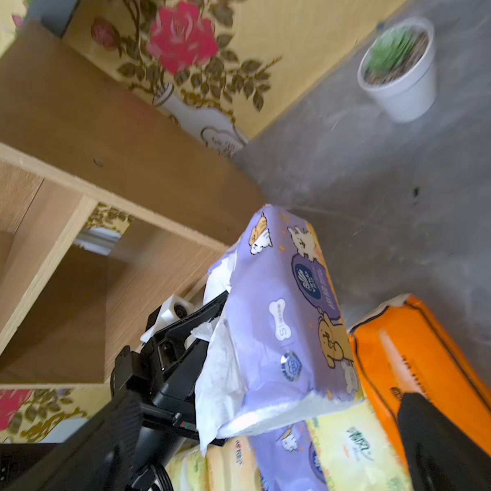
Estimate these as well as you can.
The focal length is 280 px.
Please indicate whether the gripper jaws are to the right or left of the pale yellow tissue pack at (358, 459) in the image.
a) right b) left
b
which way do i move the gripper sideways to get away from the white tissue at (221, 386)?
a) right b) left
a
With the camera as the reference point, is the pale yellow tissue pack closer or farther than the white tissue?
a) farther b) closer
a
Should the gripper be moved down or up in the picture so that it moves away from the pale yellow tissue pack?
a) down b) up
b
